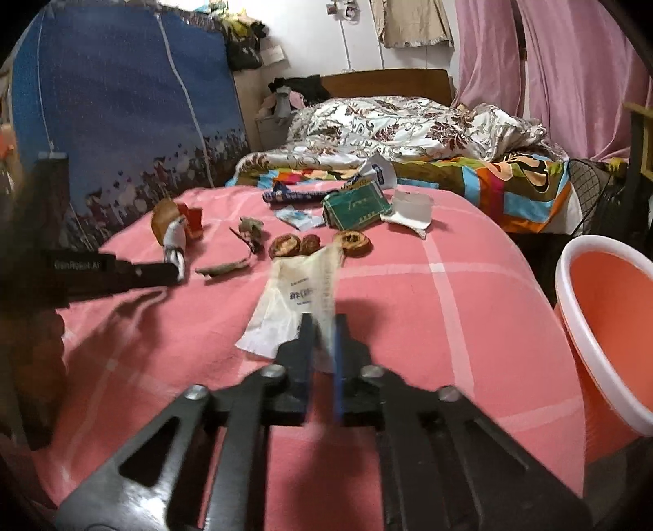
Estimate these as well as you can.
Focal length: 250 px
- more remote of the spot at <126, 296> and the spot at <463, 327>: The spot at <126, 296>
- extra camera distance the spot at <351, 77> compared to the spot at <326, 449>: 1.91 m
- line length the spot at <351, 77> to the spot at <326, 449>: 2.69 m
